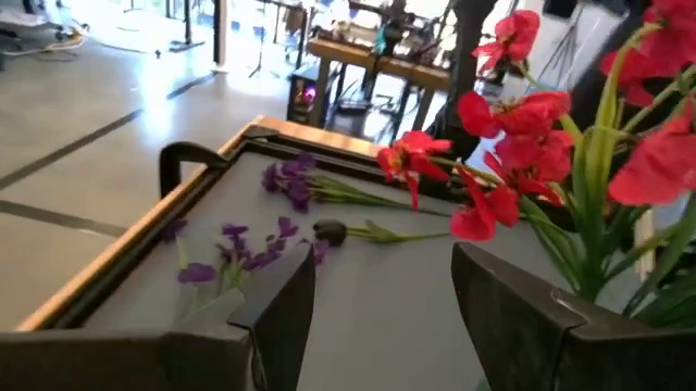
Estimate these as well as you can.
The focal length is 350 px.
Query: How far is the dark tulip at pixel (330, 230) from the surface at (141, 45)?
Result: roughly 4185 millimeters
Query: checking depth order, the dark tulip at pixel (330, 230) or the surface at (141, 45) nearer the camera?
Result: It looks like the dark tulip at pixel (330, 230) is nearer.
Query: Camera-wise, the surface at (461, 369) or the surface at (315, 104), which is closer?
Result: The surface at (461, 369) sits closer.
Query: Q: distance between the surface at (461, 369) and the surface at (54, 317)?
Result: Around 384 millimeters, point to point.
